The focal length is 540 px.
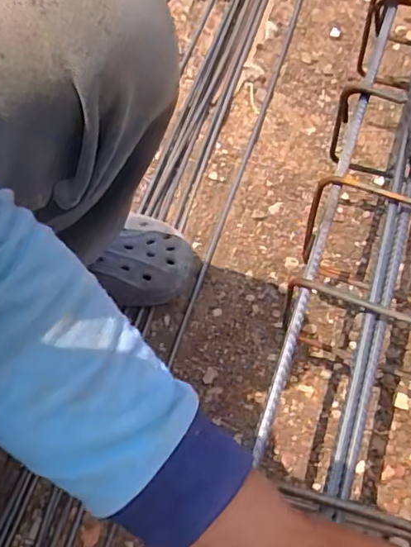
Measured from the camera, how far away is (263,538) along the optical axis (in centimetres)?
27.4

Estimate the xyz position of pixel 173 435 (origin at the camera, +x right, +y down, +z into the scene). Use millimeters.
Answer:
(-15, 80, 270)

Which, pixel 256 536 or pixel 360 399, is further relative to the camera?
pixel 360 399

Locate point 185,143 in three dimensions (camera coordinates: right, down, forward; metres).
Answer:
(-0.026, -0.179, 0.745)

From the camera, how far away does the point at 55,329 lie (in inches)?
10.15

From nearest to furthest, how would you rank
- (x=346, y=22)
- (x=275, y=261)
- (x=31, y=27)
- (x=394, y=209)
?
(x=31, y=27) → (x=394, y=209) → (x=275, y=261) → (x=346, y=22)

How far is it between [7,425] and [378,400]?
1.351 ft

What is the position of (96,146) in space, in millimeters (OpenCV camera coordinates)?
(-55, -65, 282)

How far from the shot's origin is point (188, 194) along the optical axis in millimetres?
701

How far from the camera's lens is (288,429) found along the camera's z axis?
55.8 centimetres

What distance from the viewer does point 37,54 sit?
0.235m

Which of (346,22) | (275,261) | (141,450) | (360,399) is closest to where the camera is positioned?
(141,450)

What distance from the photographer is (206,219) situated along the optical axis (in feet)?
2.251

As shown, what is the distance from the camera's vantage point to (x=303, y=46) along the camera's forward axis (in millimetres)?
817

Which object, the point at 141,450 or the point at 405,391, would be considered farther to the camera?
the point at 405,391

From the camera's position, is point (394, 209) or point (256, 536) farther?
point (394, 209)

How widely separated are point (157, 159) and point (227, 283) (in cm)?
19.7

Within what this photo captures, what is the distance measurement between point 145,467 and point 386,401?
371mm

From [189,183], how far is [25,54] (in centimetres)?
47.8

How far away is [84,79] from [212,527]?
0.224m

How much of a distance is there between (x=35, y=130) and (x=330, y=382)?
419 mm

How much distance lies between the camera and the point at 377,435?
0.545 m

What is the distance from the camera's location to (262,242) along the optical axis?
66.4 cm
